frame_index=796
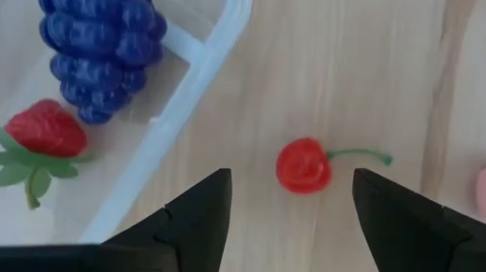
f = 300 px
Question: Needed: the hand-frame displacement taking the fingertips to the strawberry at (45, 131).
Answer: To touch the strawberry at (45, 131), the robot must shift its gripper 4.4 in to the left, 0.3 in up and 1.3 in forward.

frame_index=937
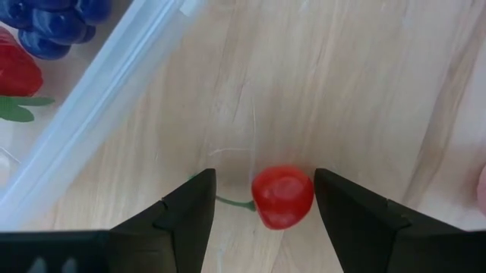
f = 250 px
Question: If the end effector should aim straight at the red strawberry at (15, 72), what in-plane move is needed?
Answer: Aiming the tool tip at the red strawberry at (15, 72) without moving forward requires 4.0 in to the left and 1.9 in up.

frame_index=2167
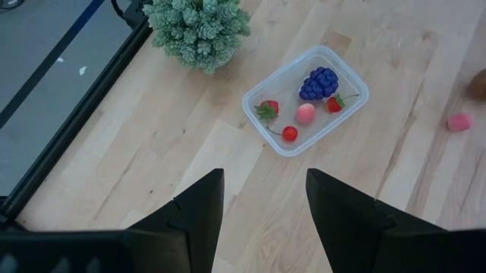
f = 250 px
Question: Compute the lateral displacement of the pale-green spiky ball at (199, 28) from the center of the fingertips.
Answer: The horizontal offset in the image from the tool tip to the pale-green spiky ball at (199, 28) is 2.9 in to the left.

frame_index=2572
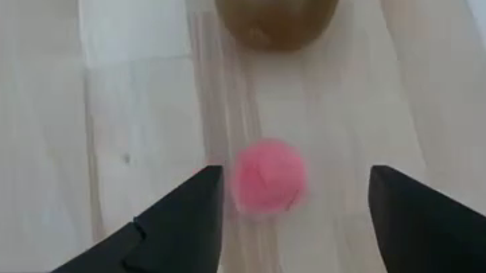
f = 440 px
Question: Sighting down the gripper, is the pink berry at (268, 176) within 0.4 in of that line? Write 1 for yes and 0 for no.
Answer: 0

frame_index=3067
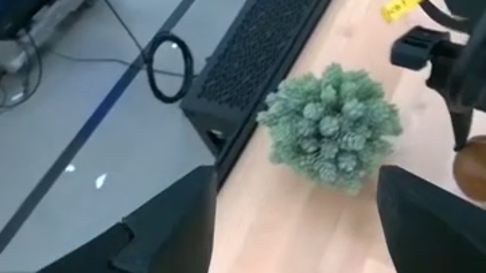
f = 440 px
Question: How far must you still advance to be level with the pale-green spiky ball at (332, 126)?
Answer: The forward distance from the fingertips along the gripper's pointing direction to the pale-green spiky ball at (332, 126) is 12.4 in.

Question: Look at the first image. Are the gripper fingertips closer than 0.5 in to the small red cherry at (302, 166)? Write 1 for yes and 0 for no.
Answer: 0

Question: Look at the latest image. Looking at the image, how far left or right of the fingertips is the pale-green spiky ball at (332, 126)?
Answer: Measured sideways from the fingers, the position of the pale-green spiky ball at (332, 126) is 2.4 in to the right.

